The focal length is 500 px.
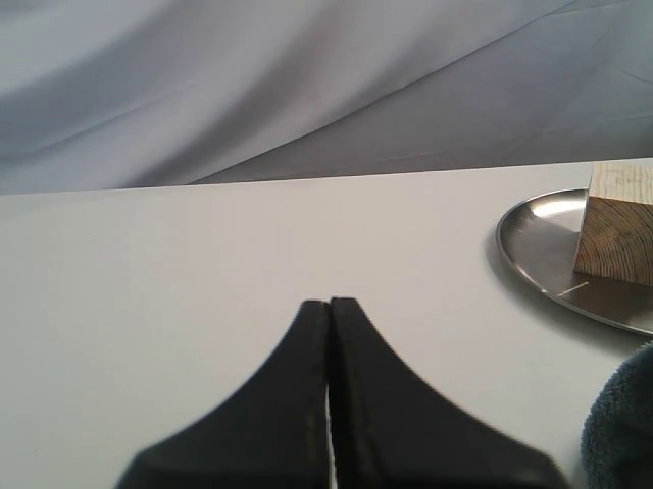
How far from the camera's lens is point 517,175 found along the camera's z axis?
0.661m

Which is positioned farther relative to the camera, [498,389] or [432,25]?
[432,25]

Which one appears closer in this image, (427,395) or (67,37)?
(427,395)

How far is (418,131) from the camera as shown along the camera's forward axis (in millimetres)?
1105

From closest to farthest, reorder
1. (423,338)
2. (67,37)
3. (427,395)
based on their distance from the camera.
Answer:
(427,395) < (423,338) < (67,37)

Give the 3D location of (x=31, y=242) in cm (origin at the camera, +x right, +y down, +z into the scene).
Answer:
(-34.2, 2.5, 59.2)

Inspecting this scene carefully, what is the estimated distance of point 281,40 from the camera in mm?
983

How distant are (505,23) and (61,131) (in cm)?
94.0

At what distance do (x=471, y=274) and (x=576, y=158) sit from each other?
0.830 metres

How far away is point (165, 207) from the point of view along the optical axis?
2.138ft

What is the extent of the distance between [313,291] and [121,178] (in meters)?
0.783

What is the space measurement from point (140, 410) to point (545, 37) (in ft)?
3.411

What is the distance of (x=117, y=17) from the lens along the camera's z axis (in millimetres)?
954

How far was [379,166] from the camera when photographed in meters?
1.131

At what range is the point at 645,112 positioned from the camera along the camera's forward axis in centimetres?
112.0

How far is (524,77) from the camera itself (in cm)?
107.8

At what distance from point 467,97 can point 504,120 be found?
4.11 inches

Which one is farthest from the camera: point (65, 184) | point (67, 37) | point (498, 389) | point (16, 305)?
point (65, 184)

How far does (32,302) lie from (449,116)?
0.878 metres

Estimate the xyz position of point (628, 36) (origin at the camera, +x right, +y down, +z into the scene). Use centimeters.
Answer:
(63.1, -38.7, 105.6)

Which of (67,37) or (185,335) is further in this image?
(67,37)

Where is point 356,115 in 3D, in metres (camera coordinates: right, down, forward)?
(0.068, -0.228, 1.076)

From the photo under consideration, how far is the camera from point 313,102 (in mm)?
1052
